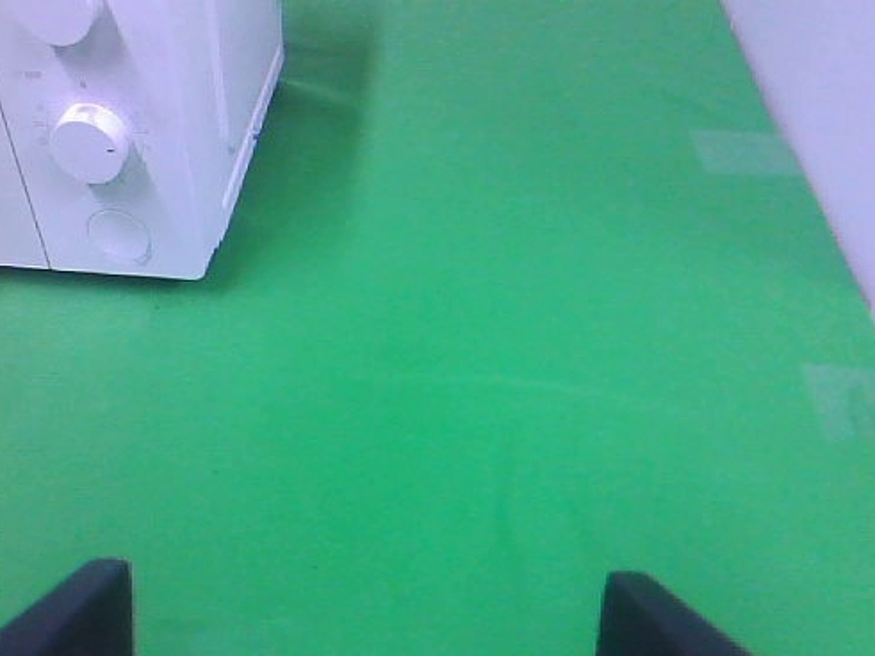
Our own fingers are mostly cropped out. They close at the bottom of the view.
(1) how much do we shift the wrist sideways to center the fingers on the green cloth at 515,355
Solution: right: 8.9 cm
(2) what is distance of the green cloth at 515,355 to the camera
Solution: 51.5 cm
